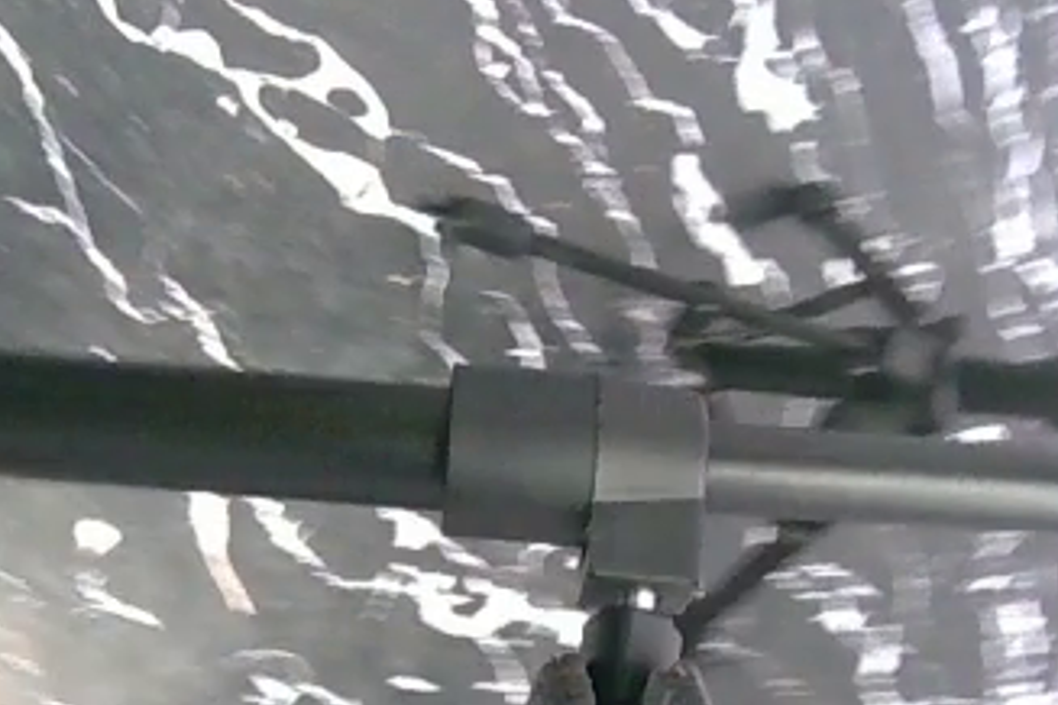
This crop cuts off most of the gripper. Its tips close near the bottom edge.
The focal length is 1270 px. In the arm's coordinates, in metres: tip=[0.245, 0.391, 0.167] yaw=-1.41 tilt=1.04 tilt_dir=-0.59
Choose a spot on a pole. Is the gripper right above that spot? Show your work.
Pole: pixel (85, 415)
Going straight down, the gripper lands at: (43, 536)
Error right in the image ≈ -0.039 m, ignoring height (the point only appears right of the landing spot because of the viewpoint)
Error up in the image ≈ 0.033 m
Image right, in the arm's axes = (cos(yaw), sin(yaw)) = (cos(-1.41), sin(-1.41)) = (0.160, -0.987)
Image up, in the arm's axes = (-sin(yaw), cos(yaw)) = (0.987, 0.160)
Move = error right × image right + error up × image up = -0.039 × (0.160, -0.987) + 0.033 × (0.987, 0.160) = (0.026, 0.044) m
Goal = tip + move = (0.245, 0.391) + (0.026, 0.044) = (0.271, 0.435) m
Distance to move = √(0.026² + 0.044²) = 0.051 m
Lined up (within 0.02 m)? 0.051 ≥ 0.02, so no
